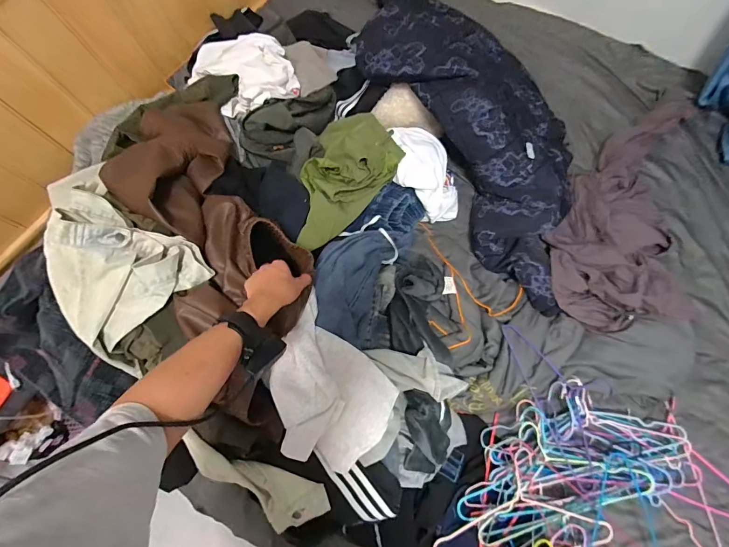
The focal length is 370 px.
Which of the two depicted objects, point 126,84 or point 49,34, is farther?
point 126,84

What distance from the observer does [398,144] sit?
0.98 metres

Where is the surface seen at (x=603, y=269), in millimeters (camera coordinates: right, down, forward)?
(585, -10, 901)

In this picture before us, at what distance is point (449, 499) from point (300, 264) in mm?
598

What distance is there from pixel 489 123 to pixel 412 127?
0.23m

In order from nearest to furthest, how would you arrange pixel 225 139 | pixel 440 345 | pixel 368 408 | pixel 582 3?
pixel 368 408, pixel 440 345, pixel 225 139, pixel 582 3

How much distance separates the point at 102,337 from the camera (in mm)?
685

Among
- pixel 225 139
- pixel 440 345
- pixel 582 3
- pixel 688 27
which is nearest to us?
pixel 440 345

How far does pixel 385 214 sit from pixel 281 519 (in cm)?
65.2

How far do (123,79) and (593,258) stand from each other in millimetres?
1392

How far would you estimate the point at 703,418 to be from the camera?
2.827ft

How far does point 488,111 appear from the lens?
2.909 ft

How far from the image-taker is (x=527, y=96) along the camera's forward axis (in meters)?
1.08

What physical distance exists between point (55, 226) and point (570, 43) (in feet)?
4.72

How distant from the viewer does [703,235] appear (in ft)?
3.35

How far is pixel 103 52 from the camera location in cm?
100.1

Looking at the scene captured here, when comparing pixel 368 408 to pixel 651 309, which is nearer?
pixel 368 408

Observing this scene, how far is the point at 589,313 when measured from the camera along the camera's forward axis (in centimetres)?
86.6

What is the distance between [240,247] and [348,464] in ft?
1.58

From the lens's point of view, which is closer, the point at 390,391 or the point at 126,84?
the point at 390,391

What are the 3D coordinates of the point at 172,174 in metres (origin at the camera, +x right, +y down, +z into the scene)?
(-0.410, -0.212, 0.785)

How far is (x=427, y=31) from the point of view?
92.2 centimetres

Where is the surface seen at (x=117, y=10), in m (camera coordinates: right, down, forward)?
(-0.650, -0.693, 0.970)
